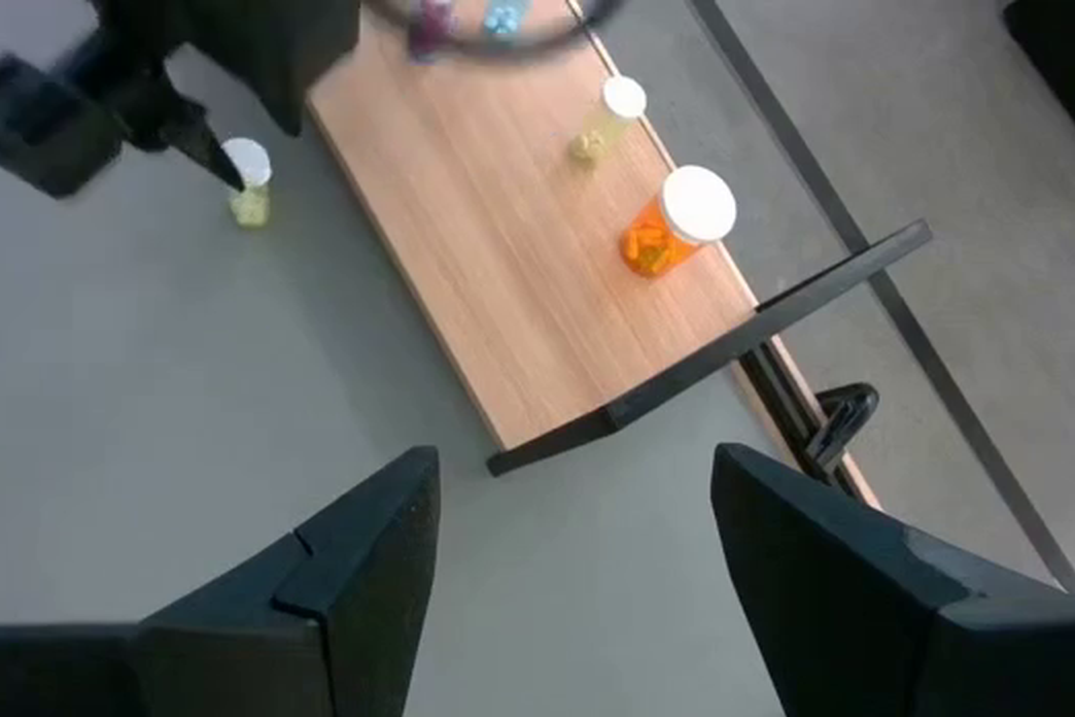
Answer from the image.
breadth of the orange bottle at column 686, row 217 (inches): 1.5
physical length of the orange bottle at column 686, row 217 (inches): 2.8
